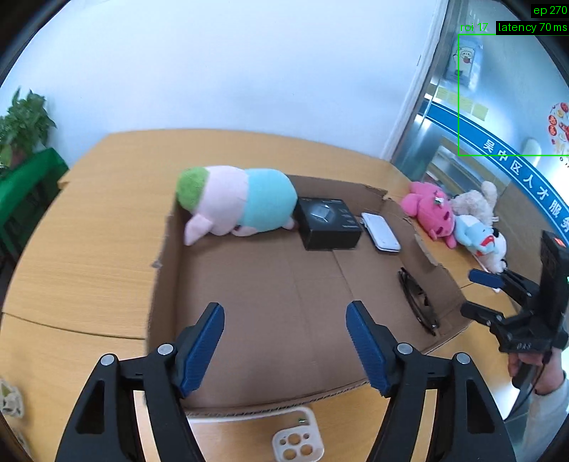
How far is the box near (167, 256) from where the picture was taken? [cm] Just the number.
21.8
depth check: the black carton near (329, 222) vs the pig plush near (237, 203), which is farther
black carton
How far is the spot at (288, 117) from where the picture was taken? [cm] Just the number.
78.3
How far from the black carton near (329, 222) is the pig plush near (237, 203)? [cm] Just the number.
16.1
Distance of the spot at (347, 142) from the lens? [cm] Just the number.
92.8
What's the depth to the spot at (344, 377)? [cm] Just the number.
22.8
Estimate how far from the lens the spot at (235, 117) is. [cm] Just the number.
73.0
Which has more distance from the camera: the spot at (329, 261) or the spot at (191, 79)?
spot at (191, 79)
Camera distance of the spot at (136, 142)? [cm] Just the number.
54.9
